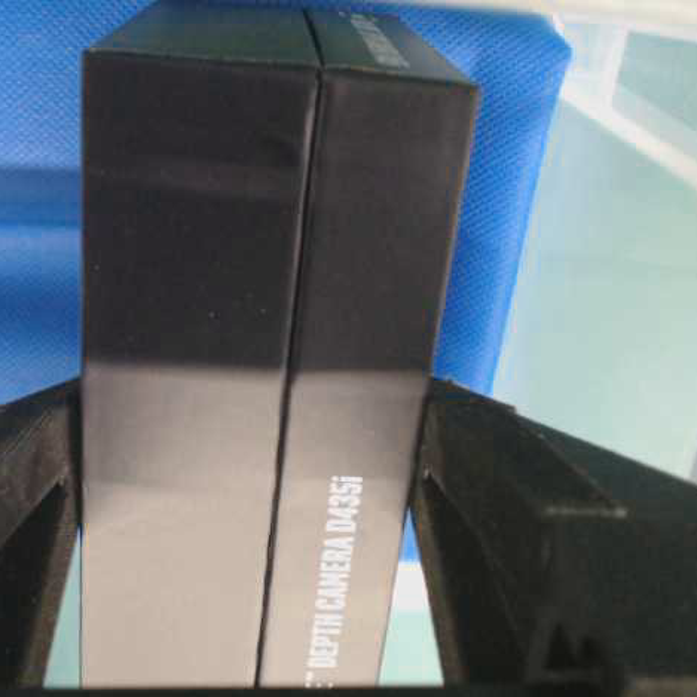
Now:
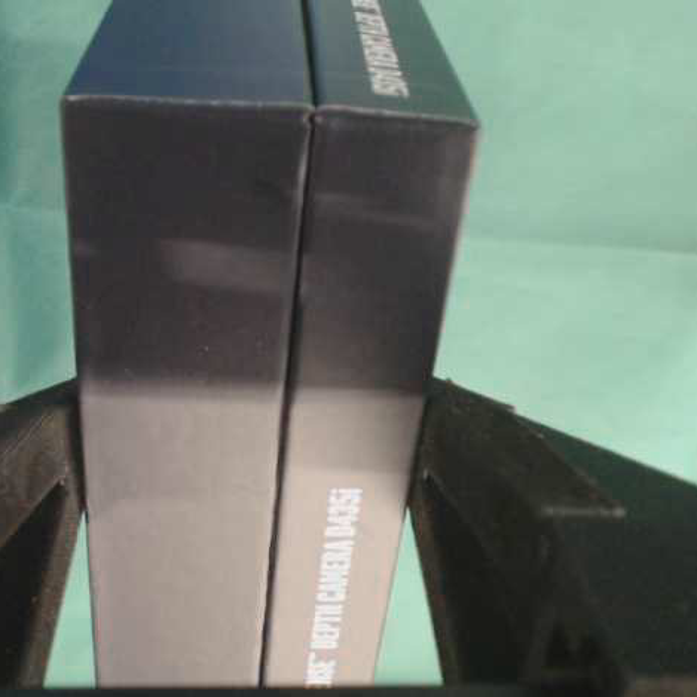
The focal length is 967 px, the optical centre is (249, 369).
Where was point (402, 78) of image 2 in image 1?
moved
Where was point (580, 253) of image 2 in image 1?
out of view
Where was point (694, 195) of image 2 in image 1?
out of view
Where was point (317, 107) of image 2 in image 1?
moved
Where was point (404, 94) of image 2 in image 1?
moved
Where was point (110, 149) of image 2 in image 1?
moved
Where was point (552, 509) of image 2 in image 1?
on the gripper
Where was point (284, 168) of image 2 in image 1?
moved
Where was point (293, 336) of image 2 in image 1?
moved
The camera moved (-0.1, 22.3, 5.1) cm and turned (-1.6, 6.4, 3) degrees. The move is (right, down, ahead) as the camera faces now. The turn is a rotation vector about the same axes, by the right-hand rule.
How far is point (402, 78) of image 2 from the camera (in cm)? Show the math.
Same point in image 1: it moved, so can't triangulate
Depth by eye ≈ 11.5 cm
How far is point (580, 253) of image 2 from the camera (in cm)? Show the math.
Same point in image 1: out of view, so can't triangulate
Depth by eye ≈ 33.8 cm
